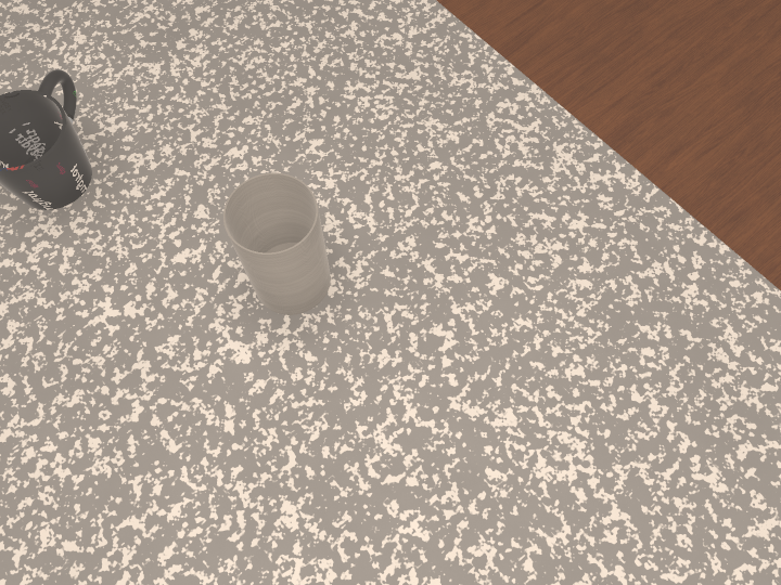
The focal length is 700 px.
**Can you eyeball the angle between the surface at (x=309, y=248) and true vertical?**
0 degrees

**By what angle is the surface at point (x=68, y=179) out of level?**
84 degrees

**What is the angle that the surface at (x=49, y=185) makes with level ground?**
84 degrees

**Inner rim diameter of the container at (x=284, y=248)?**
5.7 cm

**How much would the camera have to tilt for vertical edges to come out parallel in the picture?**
66 degrees

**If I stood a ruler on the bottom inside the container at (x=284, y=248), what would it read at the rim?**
9.2 cm

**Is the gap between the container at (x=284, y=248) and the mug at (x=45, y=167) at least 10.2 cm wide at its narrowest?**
yes

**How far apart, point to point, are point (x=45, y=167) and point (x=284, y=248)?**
18.2 cm

